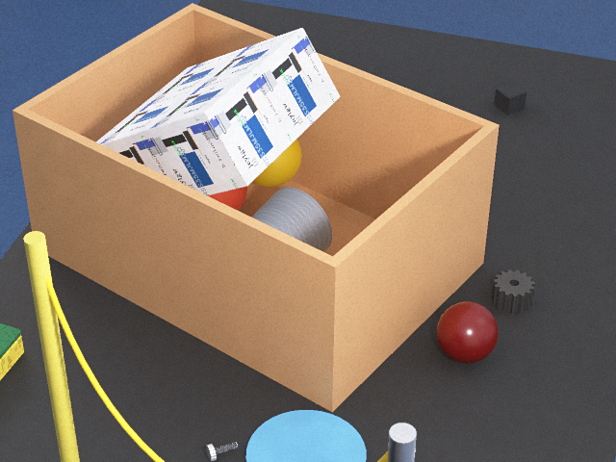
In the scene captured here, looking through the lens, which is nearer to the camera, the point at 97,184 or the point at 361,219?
the point at 97,184

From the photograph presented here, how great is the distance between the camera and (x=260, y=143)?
1.207m

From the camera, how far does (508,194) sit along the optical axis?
4.747ft

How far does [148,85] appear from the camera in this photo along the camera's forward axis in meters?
1.405

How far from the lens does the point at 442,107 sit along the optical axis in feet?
4.177

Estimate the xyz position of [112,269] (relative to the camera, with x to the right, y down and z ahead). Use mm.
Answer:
(-191, 37, 1300)

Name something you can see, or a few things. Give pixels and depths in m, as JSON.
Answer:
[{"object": "bolt", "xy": [219, 449], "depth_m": 1.147}, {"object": "box", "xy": [228, 115], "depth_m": 1.184}]

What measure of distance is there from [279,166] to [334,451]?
0.325 metres

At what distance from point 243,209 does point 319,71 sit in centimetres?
20.8

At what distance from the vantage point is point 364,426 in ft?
3.875

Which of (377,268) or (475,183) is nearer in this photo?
(377,268)

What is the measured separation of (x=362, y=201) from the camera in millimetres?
1407

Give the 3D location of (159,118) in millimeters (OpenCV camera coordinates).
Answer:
(-138, -104, 1233)

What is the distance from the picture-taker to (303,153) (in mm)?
1425

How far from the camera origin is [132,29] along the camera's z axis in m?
3.159

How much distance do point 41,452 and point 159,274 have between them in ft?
0.663

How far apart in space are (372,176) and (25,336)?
1.265ft

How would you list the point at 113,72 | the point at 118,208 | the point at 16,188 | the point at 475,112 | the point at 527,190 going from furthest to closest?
the point at 16,188, the point at 475,112, the point at 527,190, the point at 113,72, the point at 118,208
